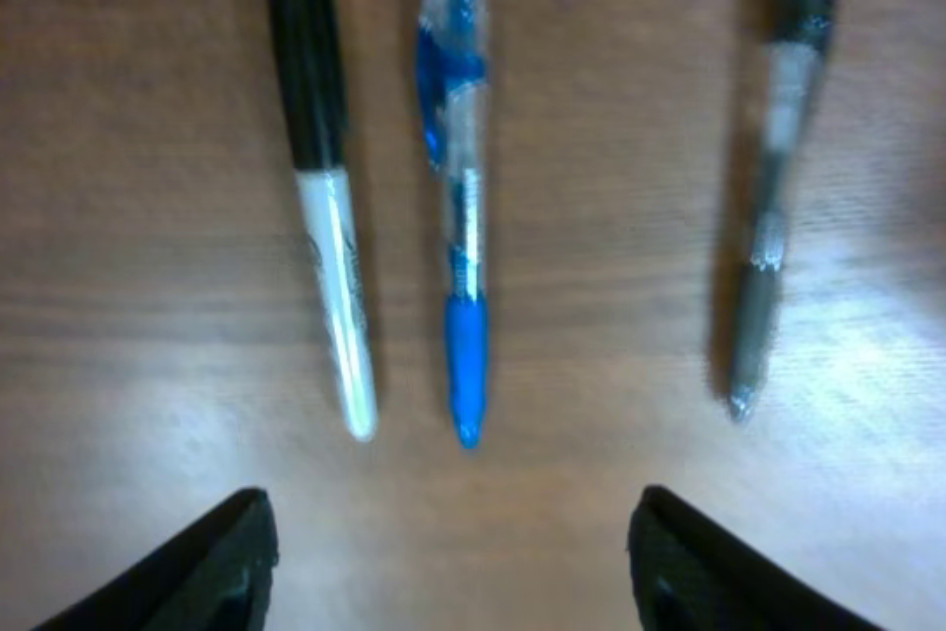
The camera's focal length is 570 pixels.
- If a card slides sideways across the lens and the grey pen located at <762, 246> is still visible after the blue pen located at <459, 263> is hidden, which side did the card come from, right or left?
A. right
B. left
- B
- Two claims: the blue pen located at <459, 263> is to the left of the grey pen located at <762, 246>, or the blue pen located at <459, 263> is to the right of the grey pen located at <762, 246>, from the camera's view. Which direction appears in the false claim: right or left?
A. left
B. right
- B
